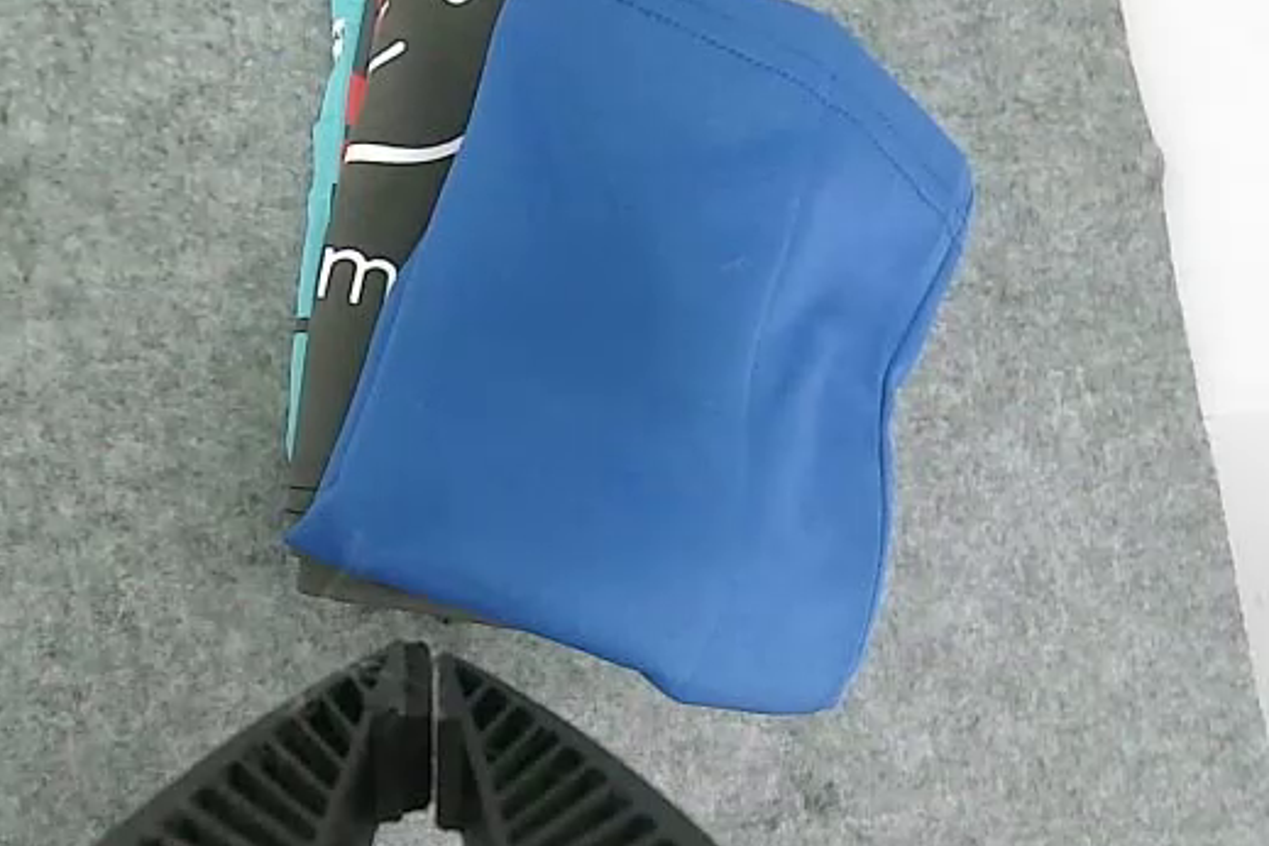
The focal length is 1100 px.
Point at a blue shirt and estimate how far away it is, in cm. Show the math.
Position in the image: (658, 326)
Endpoints: (557, 640), (814, 13)
Apparent size = sqrt((814 - 557)^2 + (640 - 13)^2) = 678 px
Real size: about 16.5 cm
Distance = focal length * real size / apparent size = 1100 * 16.5 / 678 = 26.8 cm
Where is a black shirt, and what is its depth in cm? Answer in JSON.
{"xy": [402, 130], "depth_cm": 27.8}
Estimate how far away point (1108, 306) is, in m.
0.408
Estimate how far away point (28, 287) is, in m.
0.294
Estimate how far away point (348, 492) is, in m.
0.256
